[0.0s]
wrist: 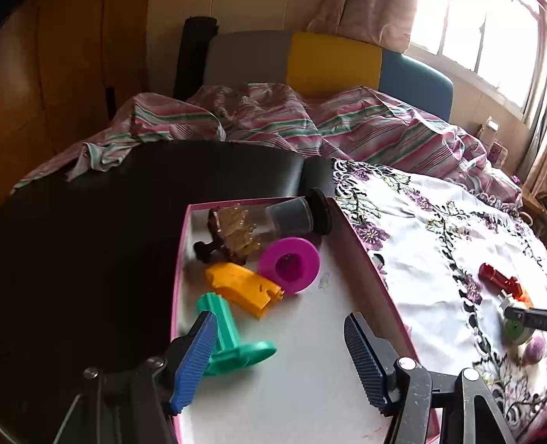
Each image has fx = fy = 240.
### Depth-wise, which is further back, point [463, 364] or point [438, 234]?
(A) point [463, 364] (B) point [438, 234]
B

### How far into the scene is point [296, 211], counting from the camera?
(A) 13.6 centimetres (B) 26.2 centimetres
B

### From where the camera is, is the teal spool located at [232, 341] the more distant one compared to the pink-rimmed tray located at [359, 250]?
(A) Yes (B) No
B

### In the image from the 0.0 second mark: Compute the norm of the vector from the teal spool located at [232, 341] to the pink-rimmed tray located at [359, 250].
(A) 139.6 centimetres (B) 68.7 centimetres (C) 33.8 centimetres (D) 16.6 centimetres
D

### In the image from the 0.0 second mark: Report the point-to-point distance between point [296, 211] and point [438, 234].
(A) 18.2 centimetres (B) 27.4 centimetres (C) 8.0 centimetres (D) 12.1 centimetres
B

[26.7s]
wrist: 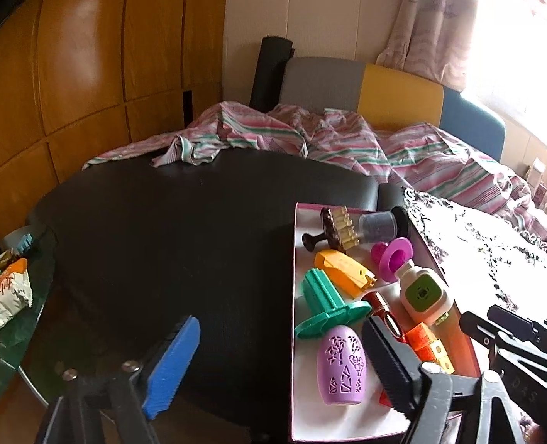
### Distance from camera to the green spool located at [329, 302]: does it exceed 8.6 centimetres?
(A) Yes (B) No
A

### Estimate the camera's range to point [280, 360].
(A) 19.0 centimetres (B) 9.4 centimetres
A

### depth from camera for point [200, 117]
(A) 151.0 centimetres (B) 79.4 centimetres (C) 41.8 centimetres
B

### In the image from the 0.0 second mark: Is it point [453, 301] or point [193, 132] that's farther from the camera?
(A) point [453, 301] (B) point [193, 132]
B

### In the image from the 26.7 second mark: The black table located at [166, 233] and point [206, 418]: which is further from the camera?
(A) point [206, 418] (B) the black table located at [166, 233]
B

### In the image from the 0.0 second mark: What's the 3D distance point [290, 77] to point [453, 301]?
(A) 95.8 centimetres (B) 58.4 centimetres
A

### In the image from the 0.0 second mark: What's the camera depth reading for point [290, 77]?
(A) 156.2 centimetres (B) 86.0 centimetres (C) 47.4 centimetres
B

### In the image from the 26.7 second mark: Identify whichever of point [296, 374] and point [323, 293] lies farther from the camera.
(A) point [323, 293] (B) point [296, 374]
A

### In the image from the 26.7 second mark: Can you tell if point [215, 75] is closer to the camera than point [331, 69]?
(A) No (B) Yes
A

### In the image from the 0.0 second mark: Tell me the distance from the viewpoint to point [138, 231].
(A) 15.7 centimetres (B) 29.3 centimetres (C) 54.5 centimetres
B

